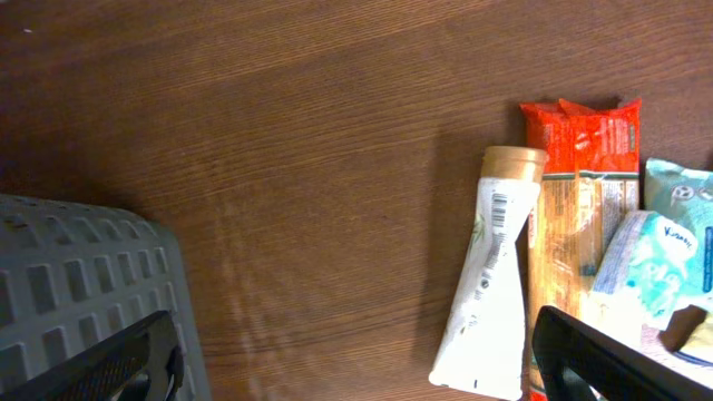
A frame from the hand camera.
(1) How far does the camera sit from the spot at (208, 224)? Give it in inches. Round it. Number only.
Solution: 14
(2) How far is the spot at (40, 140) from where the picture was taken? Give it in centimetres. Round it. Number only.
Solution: 38
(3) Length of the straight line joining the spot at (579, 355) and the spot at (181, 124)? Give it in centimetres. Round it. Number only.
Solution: 38
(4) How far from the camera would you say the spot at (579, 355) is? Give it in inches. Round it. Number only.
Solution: 3
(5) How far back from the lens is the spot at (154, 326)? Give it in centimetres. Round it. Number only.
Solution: 9
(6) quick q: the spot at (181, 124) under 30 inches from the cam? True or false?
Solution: True.
